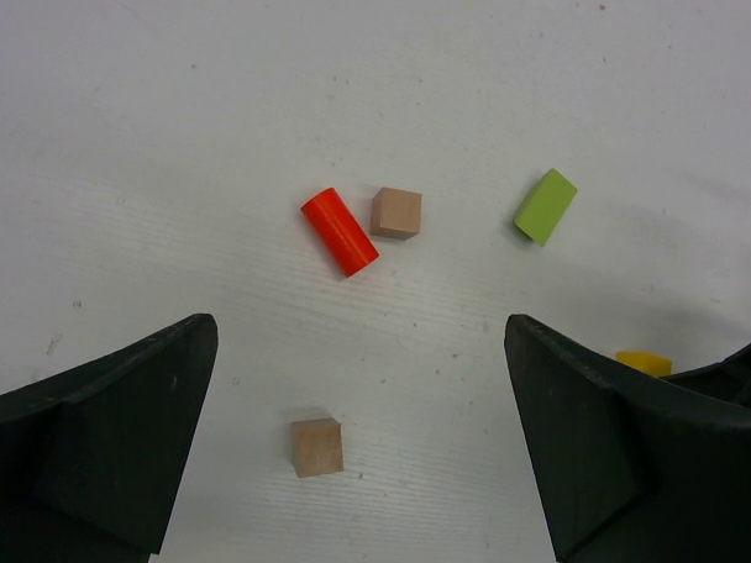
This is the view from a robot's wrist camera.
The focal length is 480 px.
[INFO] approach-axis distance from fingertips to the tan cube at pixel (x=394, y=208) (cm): 13.7
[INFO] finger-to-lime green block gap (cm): 22.5
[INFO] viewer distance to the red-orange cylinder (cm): 27.7
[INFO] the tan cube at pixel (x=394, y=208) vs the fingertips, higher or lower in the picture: higher
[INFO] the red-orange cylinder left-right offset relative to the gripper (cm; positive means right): -2.3
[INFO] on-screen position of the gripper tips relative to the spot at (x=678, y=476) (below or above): above
